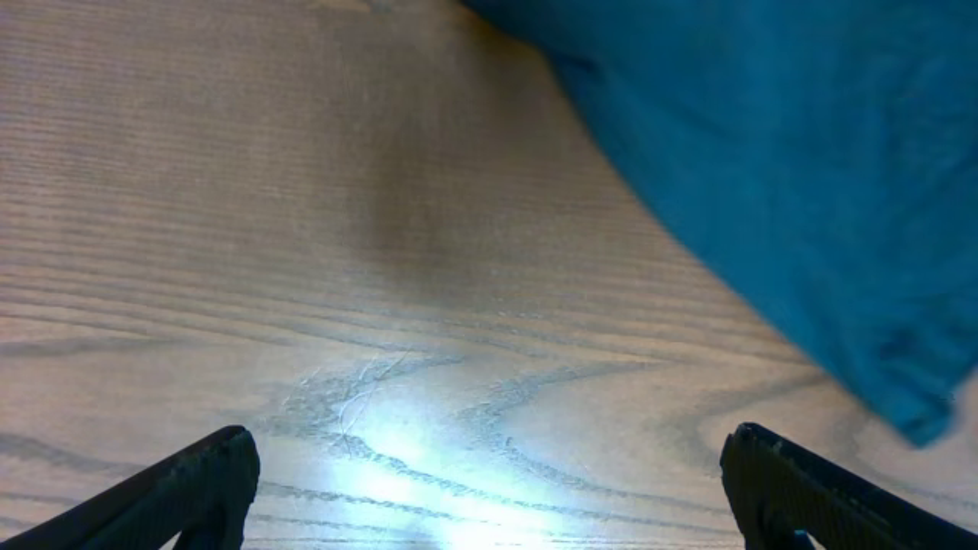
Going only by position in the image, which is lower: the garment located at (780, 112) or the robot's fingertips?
The robot's fingertips are lower in the image.
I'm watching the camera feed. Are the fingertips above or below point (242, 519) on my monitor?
In the image, the fingertips are above point (242, 519).
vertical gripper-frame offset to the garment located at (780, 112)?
That's 3.1 centimeters up, gripper frame.
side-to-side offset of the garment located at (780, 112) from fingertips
Estimate: 16.8 centimeters to the right.
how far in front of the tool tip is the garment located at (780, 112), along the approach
I'd say 23.0 centimeters.
